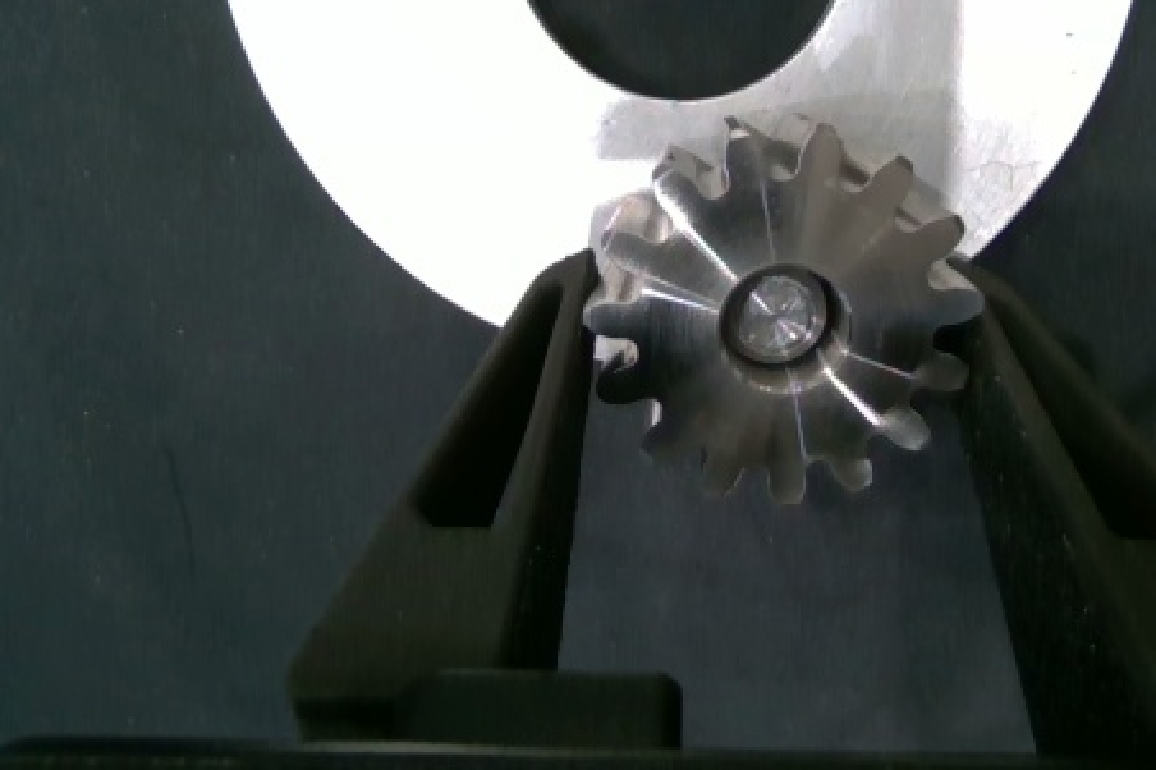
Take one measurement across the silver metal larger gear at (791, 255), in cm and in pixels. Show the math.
Real span ≈ 4.3 cm
Opposite edges: (758, 467), (812, 126)
Apparent span = √((812 - 758)² + (467 - 126)²) = 345 px
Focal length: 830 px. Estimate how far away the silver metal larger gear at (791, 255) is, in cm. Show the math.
Depth = focal length · real span / apparent span = 830 · 4.3 / 345 = 10.3 cm
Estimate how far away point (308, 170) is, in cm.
13.7
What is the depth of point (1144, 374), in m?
0.150
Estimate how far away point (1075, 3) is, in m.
0.126
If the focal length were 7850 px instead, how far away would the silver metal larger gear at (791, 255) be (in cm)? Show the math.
Depth = focal length · real span / apparent span = 7850 · 4.3 / 345 = 97.8 cm
